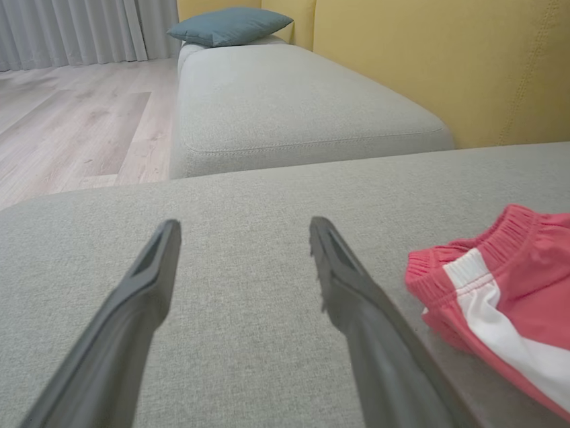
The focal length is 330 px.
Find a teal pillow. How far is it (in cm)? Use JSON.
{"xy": [229, 23], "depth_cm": 155.3}
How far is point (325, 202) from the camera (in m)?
0.342
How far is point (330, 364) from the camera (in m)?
0.196
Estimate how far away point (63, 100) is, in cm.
221.0
